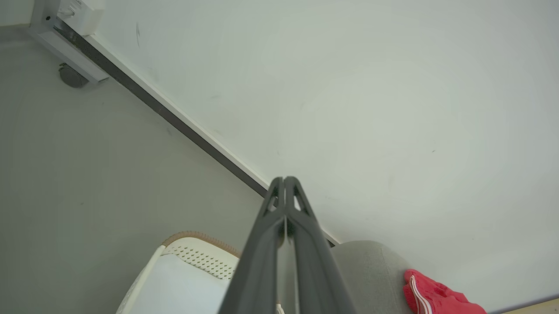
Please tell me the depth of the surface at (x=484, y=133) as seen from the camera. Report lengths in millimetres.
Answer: Roughly 633 millimetres from the viewpoint.
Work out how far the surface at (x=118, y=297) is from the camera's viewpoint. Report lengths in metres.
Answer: About 0.391 metres from the camera.
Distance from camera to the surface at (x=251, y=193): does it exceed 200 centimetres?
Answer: no
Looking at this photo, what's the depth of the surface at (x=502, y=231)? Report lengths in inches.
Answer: The surface at (x=502, y=231) sits about 33.6 inches away.
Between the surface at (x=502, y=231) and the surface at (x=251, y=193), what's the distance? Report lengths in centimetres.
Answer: Best guess: 106.7 centimetres.
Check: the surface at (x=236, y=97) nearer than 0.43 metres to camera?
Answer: no
